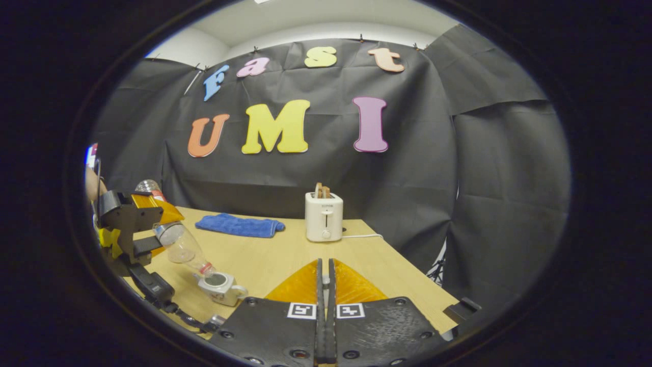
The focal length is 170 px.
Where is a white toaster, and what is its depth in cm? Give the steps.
Location: (323, 216)
Opposite edges: (305, 217), (342, 217)
Span in the image = 342 - 305 = 37 px
Physical span ≈ 12.1 cm
Depth = focal length · physical span / span in the image = 170 · 12.1 / 37 = 55.6 cm
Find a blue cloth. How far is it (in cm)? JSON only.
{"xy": [240, 225], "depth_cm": 60.3}
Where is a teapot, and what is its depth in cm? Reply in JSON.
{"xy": [220, 287], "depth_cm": 18.5}
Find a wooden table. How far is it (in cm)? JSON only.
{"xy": [275, 254], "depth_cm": 44.4}
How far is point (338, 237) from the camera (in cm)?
56.2
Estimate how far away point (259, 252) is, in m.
0.449
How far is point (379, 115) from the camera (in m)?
0.622
